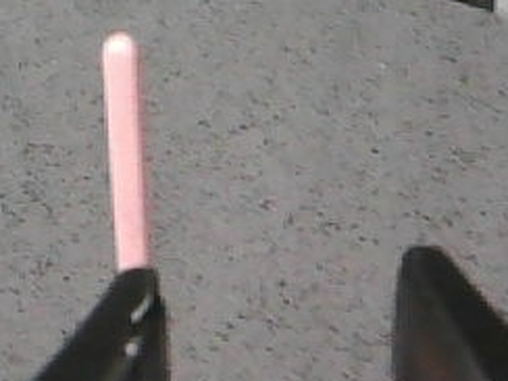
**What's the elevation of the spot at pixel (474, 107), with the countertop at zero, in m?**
It's 0.000 metres up.

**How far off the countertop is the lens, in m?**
The camera is at 0.337 metres.

